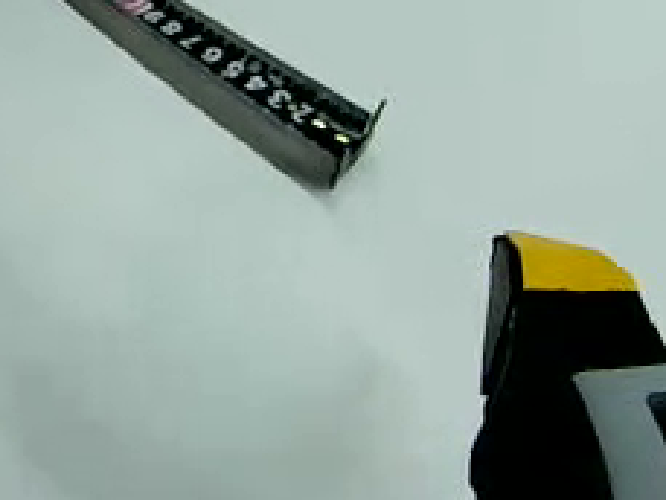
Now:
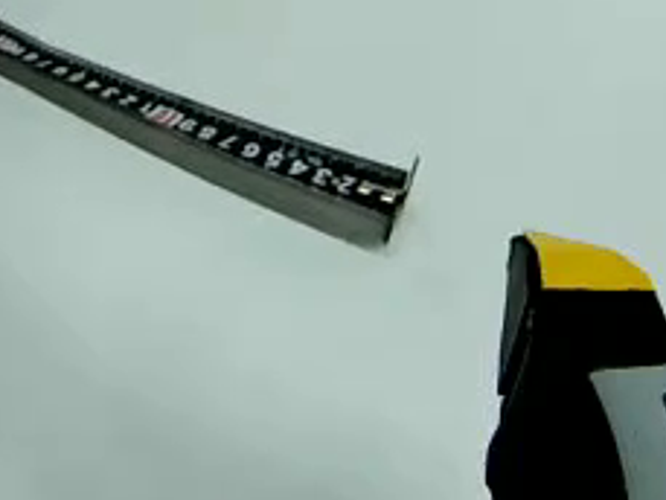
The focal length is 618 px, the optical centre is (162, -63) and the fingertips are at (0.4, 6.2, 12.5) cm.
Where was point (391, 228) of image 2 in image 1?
[339, 171]
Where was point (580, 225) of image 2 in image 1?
[549, 219]
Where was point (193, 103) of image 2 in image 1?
out of view
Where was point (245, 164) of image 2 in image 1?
[203, 69]
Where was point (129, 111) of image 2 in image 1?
out of view
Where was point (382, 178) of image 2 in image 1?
[341, 115]
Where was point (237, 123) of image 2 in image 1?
[205, 23]
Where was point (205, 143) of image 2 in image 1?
[166, 39]
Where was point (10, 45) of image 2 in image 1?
out of view
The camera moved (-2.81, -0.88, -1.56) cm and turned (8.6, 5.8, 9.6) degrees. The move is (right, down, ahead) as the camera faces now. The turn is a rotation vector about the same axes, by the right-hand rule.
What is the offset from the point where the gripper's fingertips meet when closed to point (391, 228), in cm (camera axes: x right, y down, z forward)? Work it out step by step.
Match in image 1: (339, 171)
Lens distortion: too large to triangulate
Depth by eye ≈ 18.7 cm
Right of the camera ≈ 7.9 cm
Down from the camera ≈ 10.1 cm
Offset = (right, down, depth) − fingertips = (7.9, 10.1, 18.7) − (0.4, 6.2, 12.5) = (7.5, 3.9, 6.2) cm
Is that point where the fingertips would close? no
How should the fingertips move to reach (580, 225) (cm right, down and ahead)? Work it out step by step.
Match in image 1: (549, 219)
Lens distortion: too large to triangulate
Depth by eye ≈ 17.6 cm
Right of the camera ≈ 15.8 cm
Down from the camera ≈ 10.9 cm
Offset = (right, down, depth) − fingertips = (15.8, 10.9, 17.6) − (0.4, 6.2, 12.5) = (15.4, 4.7, 5.1) cm
Is that point where the fingertips would close? no
